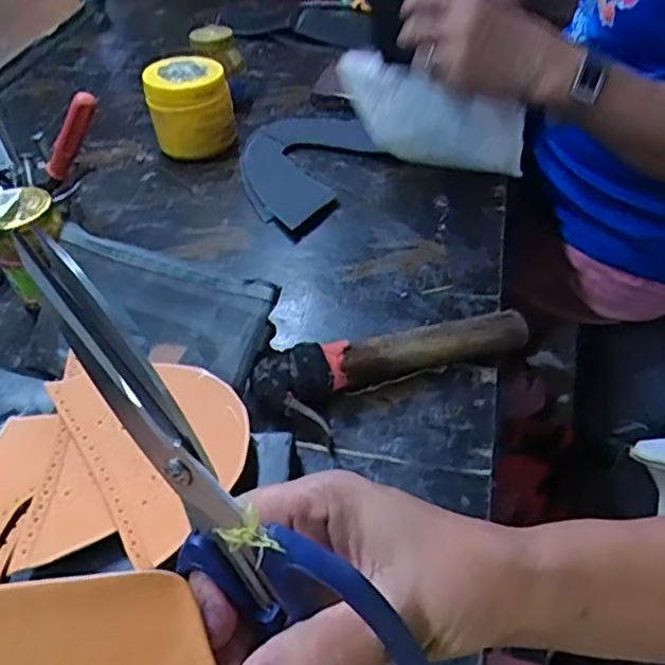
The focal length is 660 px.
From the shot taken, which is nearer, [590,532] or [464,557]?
[464,557]

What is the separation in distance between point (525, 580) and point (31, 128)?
3.081ft

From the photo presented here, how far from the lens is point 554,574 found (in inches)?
9.73

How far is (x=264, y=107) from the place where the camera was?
924 mm

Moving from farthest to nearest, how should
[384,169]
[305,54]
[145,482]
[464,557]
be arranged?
[305,54]
[384,169]
[145,482]
[464,557]

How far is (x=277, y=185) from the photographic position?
73.2 centimetres

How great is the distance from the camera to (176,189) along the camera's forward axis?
76.7 centimetres

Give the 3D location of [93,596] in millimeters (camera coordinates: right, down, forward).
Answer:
(-78, 86, 214)

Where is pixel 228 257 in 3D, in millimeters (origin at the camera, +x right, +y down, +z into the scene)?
(-105, -75, 662)

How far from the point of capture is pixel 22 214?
0.539 metres

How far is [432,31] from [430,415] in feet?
1.089

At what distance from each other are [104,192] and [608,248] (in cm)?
60.7

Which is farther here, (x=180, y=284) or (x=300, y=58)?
(x=300, y=58)

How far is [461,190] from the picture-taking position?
2.299 ft

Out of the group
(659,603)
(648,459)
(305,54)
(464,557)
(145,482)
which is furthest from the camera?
(305,54)

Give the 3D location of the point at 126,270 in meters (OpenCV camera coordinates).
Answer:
(-0.170, -0.051, 0.543)

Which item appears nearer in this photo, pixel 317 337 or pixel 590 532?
pixel 590 532

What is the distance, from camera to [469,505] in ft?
1.446

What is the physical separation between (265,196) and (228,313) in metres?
0.245

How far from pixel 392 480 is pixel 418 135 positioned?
407 mm

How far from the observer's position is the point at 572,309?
2.795ft

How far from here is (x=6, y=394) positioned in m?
0.487

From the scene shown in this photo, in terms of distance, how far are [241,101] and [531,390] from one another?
69.1 centimetres
